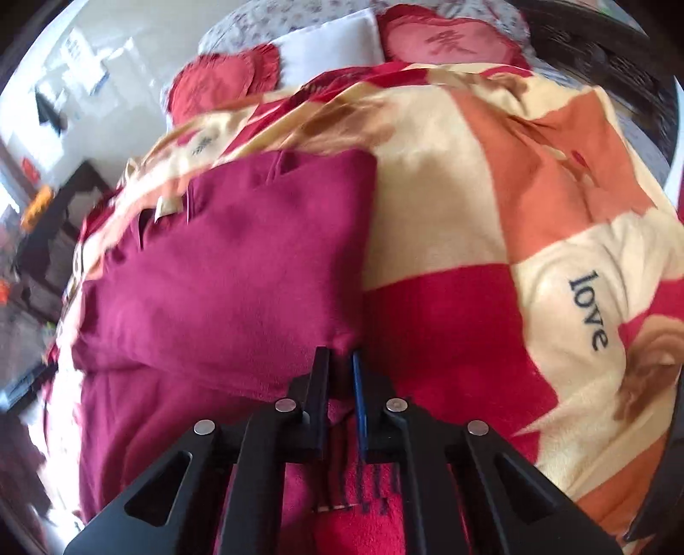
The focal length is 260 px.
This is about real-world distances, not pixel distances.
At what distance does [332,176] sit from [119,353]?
25.9 cm

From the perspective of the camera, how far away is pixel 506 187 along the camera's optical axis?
161mm

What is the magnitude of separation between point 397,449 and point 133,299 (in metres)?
0.262

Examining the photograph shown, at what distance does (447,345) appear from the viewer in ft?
0.424

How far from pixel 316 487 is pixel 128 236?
13.40 inches

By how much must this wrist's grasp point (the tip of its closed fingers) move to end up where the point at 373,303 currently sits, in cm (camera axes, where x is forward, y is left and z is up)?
(1.8, -1.6, 2.7)

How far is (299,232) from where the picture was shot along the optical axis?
14.6 cm

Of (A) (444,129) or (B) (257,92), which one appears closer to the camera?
(A) (444,129)

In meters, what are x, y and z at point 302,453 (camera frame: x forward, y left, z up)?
(0.063, 0.011, -0.047)

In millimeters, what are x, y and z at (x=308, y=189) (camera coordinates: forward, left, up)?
(150, 20, 59)

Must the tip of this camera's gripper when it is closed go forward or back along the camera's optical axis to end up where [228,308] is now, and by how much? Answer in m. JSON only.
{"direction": "forward", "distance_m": 0.021}

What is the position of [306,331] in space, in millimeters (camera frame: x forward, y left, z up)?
(129, 18, -22)

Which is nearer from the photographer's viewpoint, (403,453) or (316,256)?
(403,453)

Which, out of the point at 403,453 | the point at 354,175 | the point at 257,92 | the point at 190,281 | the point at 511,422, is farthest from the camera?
the point at 257,92

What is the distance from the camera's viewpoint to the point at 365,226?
0.143 m

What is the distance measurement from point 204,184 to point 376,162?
15.5cm

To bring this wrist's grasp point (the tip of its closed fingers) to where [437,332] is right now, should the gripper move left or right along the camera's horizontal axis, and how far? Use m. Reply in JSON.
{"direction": "right", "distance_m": 0.049}

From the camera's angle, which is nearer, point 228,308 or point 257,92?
point 228,308

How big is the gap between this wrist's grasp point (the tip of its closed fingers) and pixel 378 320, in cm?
2.9

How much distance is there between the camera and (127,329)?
0.189 metres

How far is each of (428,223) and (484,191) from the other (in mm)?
58

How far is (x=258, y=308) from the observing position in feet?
0.467

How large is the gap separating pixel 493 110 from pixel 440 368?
10.10 inches

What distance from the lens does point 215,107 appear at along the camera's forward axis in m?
0.398

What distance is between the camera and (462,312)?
13.5 cm

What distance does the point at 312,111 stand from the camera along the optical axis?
8.98 inches

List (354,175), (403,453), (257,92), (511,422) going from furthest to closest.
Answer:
(257,92) → (354,175) → (511,422) → (403,453)
